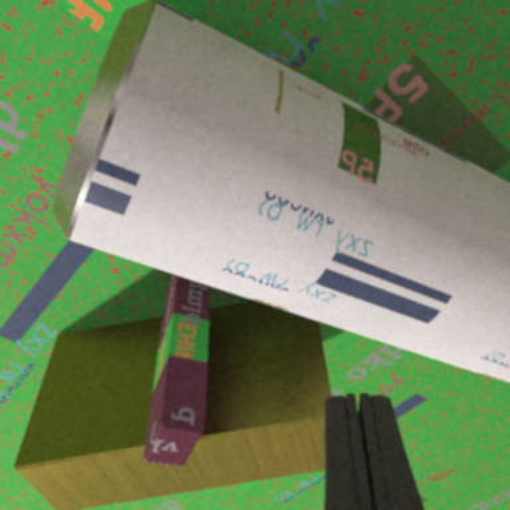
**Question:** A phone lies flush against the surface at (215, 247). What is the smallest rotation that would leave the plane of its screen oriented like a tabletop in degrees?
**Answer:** About 6°.

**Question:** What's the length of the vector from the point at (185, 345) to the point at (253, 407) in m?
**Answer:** About 0.029 meters.

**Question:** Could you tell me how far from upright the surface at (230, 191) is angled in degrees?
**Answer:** About 67°.

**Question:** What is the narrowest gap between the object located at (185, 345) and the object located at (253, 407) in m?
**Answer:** About 0.006 meters.

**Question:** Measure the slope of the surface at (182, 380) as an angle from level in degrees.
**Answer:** About 90°.

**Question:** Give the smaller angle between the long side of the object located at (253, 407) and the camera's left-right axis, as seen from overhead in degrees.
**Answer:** About 11°.

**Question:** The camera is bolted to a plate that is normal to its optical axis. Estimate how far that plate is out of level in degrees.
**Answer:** About 40°.

